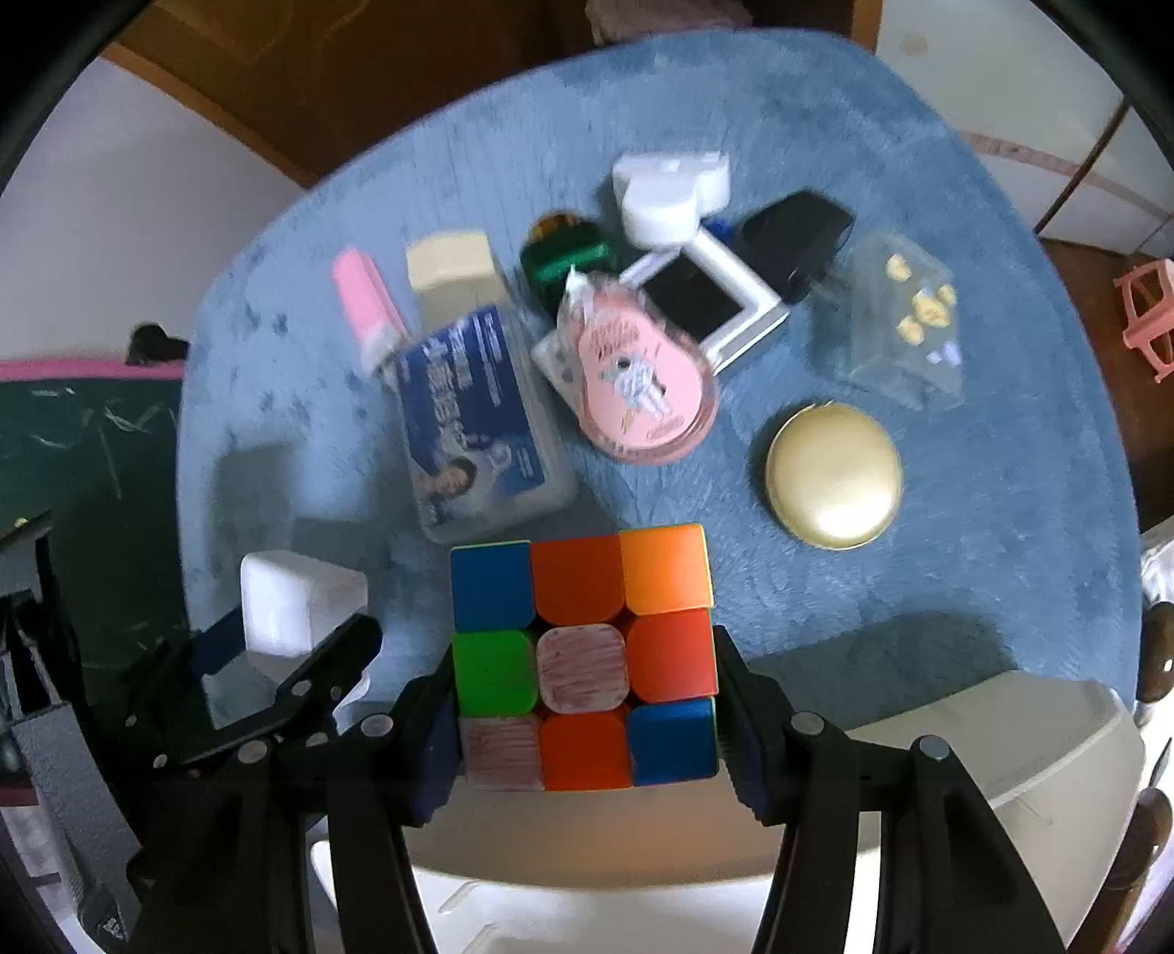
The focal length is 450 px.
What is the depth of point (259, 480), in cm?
23.9
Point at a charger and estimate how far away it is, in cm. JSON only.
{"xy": [294, 602], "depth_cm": 14.8}
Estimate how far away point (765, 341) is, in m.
0.17
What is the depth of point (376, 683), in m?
0.21
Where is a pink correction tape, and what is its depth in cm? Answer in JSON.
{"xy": [639, 390], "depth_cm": 14.4}
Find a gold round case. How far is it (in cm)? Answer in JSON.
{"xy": [833, 474], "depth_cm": 14.6}
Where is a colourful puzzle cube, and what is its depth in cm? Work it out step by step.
Location: (580, 588)
Edge pixels: (533, 586), (623, 577)
Size in the image = √((623 - 533)² + (586 - 577)²) = 90 px
Actual size ≈ 1.8 cm
Depth = focal length · actual size / size in the image = 450 · 1.8 / 90 = 9.0 cm
